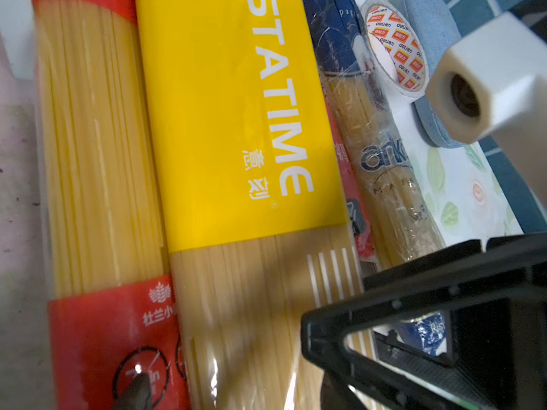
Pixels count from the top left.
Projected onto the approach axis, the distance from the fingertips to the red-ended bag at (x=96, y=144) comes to 2 inches.
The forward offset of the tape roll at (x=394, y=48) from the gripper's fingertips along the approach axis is 10 inches.
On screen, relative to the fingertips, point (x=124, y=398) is lower.
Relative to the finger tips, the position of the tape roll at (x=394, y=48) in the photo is higher.
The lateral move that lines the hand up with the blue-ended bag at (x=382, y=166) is 4 inches right.
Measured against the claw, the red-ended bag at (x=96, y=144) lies left.
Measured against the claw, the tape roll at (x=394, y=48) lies right.
